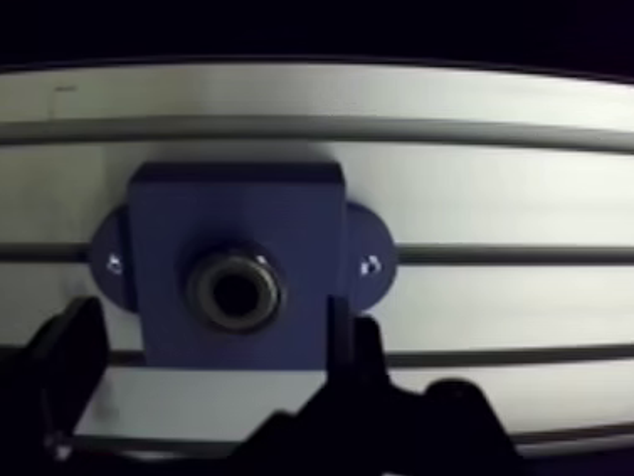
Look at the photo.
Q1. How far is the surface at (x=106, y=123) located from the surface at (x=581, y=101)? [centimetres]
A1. 18.3

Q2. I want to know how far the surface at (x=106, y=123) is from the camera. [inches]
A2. 9.3

